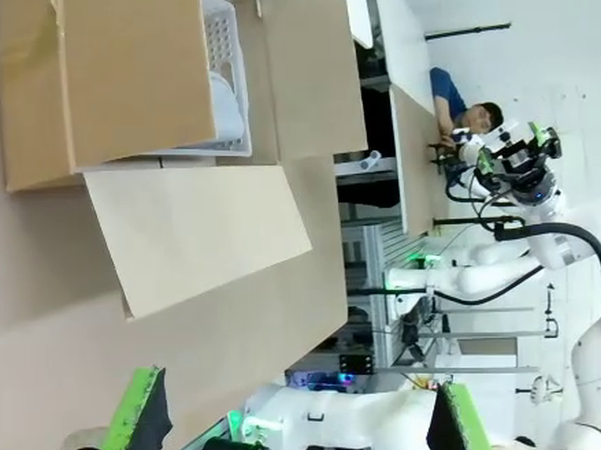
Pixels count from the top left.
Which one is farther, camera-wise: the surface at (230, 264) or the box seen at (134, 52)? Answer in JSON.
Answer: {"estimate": "surface at (230, 264)"}
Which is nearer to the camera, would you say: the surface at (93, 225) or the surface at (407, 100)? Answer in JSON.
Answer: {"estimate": "surface at (93, 225)"}
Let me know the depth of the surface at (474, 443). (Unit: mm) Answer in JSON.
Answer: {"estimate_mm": 112}
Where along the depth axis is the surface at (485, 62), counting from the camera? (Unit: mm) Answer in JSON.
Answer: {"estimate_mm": 3393}
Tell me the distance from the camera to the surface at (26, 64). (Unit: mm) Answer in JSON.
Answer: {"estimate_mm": 377}
